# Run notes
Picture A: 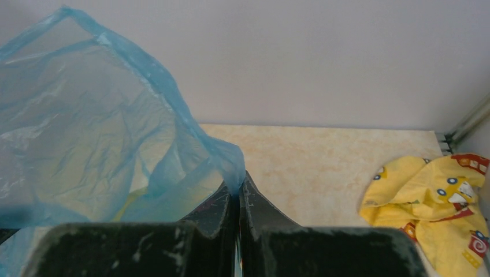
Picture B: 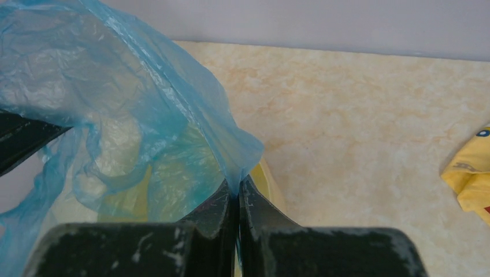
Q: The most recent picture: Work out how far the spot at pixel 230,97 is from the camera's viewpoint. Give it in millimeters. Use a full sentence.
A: The spot at pixel 230,97 lies at roughly 616mm from the camera.
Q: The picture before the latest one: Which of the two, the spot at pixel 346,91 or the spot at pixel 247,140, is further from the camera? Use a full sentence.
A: Of the two, the spot at pixel 346,91 and the spot at pixel 247,140, the farther is the spot at pixel 247,140.
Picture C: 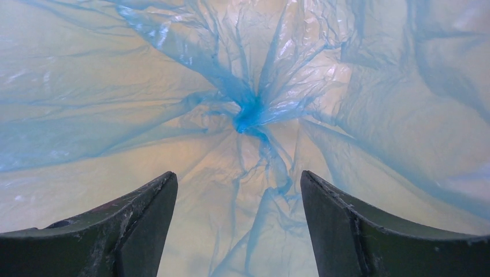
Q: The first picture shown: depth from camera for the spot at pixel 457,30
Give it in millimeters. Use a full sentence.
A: Along the camera's viewing axis, the spot at pixel 457,30 is 453mm out.
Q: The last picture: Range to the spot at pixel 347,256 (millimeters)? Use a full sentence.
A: The depth at the spot at pixel 347,256 is 84mm.
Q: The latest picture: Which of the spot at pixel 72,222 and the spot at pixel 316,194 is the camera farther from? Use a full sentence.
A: As for the spot at pixel 72,222 and the spot at pixel 316,194, the farther away is the spot at pixel 316,194.
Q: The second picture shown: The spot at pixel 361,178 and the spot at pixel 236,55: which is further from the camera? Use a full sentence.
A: Of the spot at pixel 361,178 and the spot at pixel 236,55, the one farther from the camera is the spot at pixel 236,55.
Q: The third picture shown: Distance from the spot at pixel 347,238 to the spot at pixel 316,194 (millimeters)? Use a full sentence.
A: The estimated distance from the spot at pixel 347,238 to the spot at pixel 316,194 is 36mm.
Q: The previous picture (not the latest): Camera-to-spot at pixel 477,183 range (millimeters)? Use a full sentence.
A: The depth at the spot at pixel 477,183 is 402mm.
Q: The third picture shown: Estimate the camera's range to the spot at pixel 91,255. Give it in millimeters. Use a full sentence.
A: The spot at pixel 91,255 appears at a camera distance of 64mm.
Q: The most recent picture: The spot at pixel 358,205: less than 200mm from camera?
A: yes
